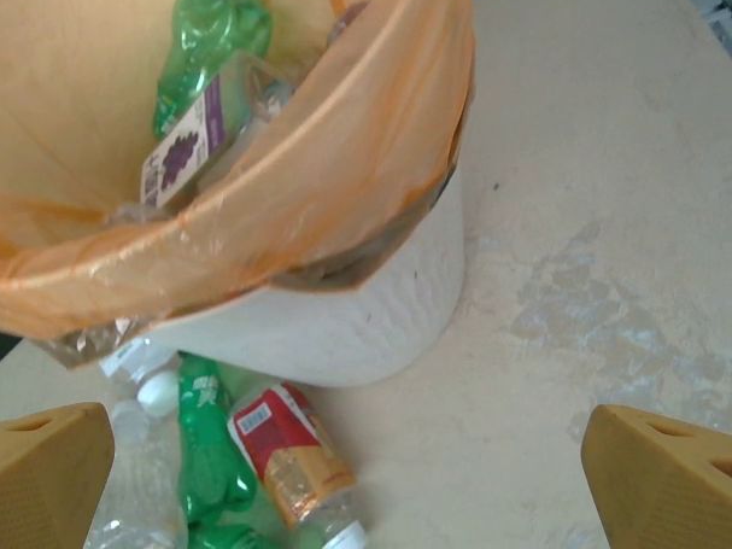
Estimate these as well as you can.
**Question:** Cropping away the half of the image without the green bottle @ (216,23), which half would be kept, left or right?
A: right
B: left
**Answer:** B

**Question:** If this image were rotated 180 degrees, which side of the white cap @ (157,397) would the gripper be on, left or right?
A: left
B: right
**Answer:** A

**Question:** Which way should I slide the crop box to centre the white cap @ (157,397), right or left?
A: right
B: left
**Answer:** B

